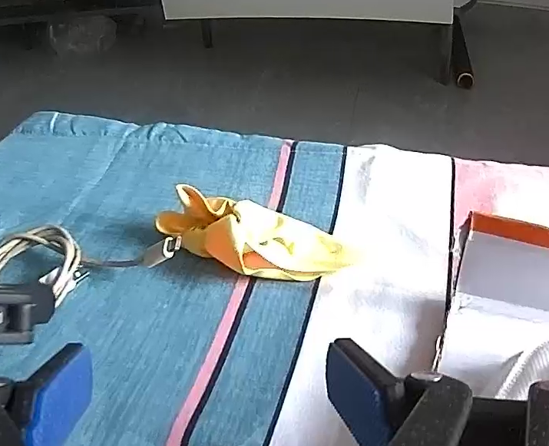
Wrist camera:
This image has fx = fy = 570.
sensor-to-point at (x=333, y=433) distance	21.6 cm
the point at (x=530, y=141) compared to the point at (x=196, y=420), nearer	the point at (x=196, y=420)
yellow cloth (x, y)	(x=259, y=241)
